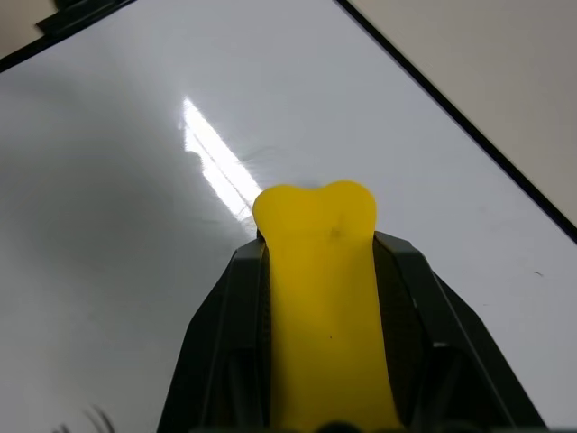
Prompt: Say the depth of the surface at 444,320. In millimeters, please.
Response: roughly 65 mm

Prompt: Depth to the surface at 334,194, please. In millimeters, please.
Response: roughly 102 mm

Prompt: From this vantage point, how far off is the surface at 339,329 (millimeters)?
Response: roughly 84 mm

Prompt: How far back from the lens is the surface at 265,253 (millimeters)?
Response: roughly 89 mm

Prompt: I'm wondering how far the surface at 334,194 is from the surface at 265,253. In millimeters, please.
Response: roughly 28 mm

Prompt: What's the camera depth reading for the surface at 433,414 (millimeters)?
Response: roughly 66 mm

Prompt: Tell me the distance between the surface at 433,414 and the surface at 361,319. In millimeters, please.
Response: roughly 24 mm

